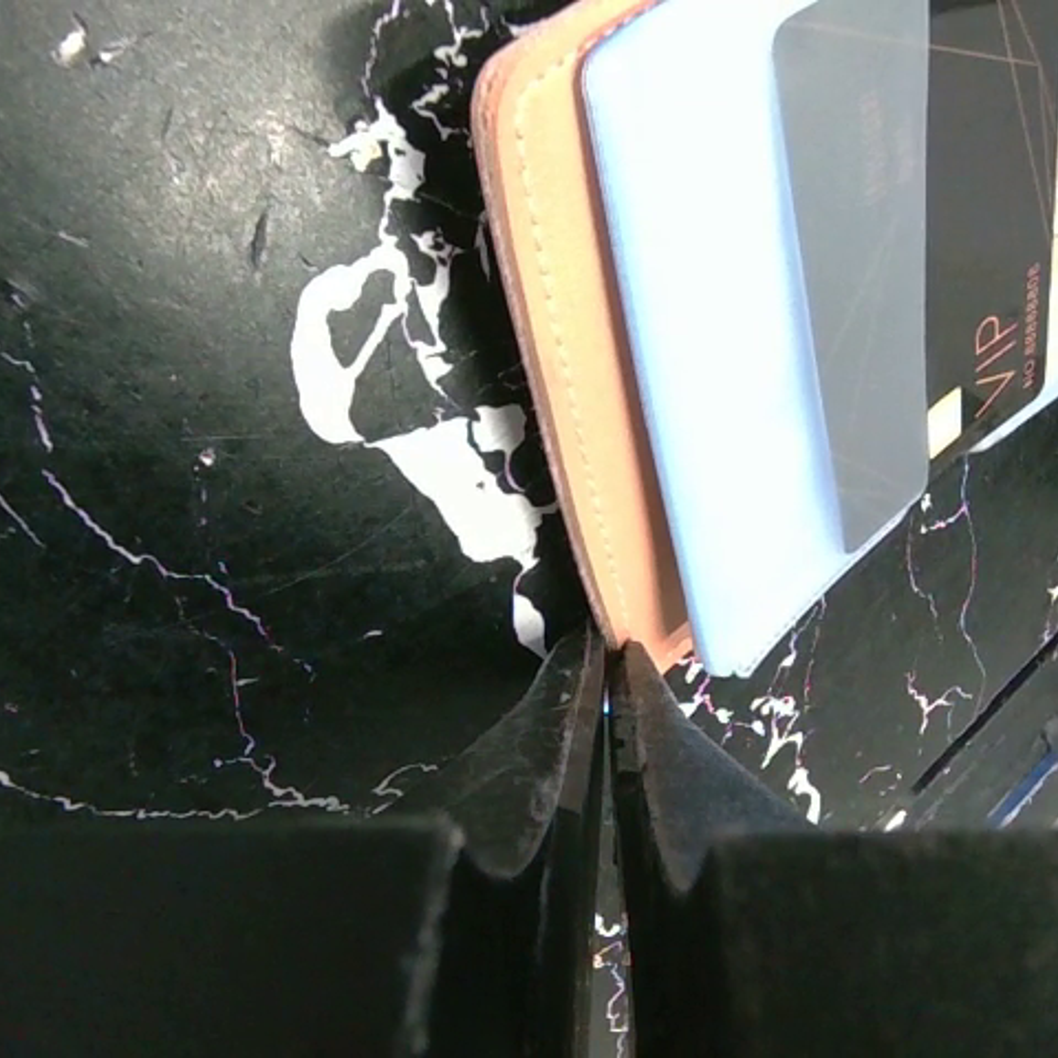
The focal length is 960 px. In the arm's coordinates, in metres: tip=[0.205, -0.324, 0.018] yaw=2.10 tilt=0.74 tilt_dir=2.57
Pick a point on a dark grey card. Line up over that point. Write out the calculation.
Dark grey card: at (851, 42)
Going straight down, the gripper lands at: (591, 643)
Offset right in the picture ≈ 0.028 m
Offset up in the picture ≈ 0.085 m
Picture right, in the arm's axes = (cos(yaw), sin(yaw)) = (cos(2.10), sin(2.10)) = (-0.505, 0.863)
Picture up, in the arm's axes = (-sin(yaw), cos(yaw)) = (-0.863, -0.505)
Move = offset right × picture right + offset up × picture up = 0.028 × (-0.505, 0.863) + 0.085 × (-0.863, -0.505) = (-0.087, -0.019) m
New position = tip + move = (0.205, -0.324) + (-0.087, -0.019) = (0.118, -0.343) m
Distance to move = √((-0.087)² + (-0.019)²) = 0.089 m
Already lined up (within 0.02 m)? 0.089 ≥ 0.02, so no
